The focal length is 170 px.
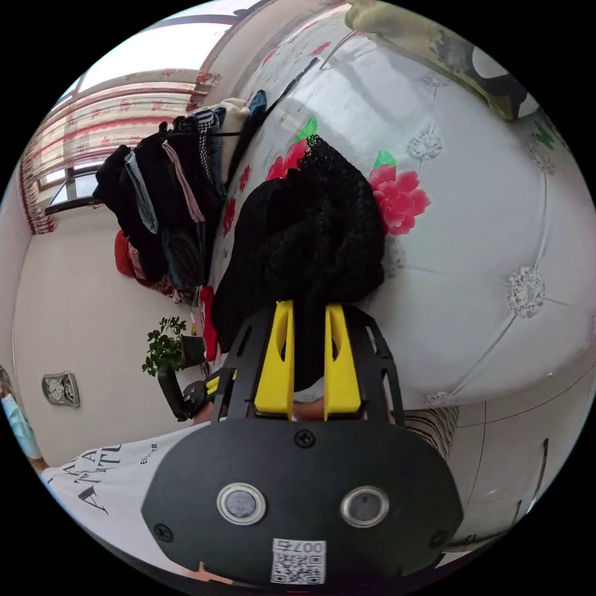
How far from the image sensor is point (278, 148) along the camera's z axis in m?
0.267

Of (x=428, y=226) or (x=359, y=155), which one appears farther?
(x=359, y=155)

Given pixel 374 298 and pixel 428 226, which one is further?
pixel 374 298

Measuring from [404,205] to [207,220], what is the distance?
72.4 centimetres

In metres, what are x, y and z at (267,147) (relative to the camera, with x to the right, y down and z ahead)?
(-0.068, -0.360, 0.303)

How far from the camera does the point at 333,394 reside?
0.063 m

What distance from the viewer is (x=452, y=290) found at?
0.095 m

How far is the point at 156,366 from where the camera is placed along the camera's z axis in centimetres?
85.9

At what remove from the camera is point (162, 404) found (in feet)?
3.134

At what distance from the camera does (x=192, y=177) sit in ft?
1.348

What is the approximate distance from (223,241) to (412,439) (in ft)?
2.235

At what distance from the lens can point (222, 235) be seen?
59.9 centimetres

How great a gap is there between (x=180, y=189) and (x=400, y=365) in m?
0.714

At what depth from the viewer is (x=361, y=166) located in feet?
0.466

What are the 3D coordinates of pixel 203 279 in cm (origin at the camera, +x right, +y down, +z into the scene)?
(-49.1, -13.0, 83.1)

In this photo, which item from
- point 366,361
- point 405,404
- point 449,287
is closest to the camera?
point 366,361

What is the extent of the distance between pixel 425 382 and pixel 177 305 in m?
1.716

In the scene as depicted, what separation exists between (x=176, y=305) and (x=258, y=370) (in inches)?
65.47

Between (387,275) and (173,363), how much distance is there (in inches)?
43.45

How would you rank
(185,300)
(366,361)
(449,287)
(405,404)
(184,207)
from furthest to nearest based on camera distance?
(185,300) > (184,207) > (405,404) > (449,287) > (366,361)

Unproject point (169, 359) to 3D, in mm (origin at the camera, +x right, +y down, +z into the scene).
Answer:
(-753, 324, 840)

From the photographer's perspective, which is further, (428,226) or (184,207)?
(184,207)

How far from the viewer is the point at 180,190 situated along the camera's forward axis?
0.436 metres
